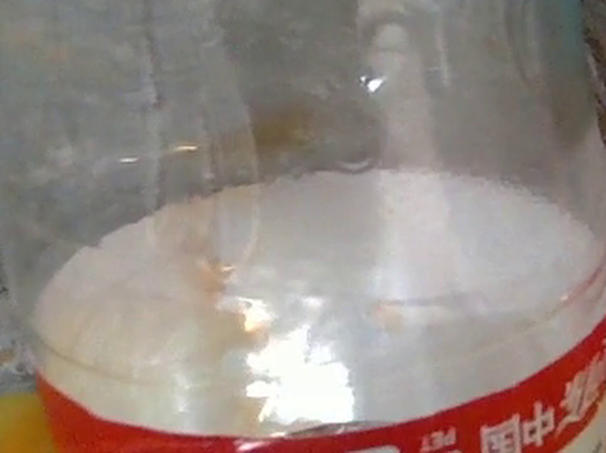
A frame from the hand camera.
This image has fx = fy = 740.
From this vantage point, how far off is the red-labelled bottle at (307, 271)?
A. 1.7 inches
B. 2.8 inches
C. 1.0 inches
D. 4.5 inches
B
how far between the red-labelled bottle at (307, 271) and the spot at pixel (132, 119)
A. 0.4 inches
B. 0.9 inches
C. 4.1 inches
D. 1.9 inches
D
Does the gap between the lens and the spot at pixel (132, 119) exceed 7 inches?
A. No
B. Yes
A
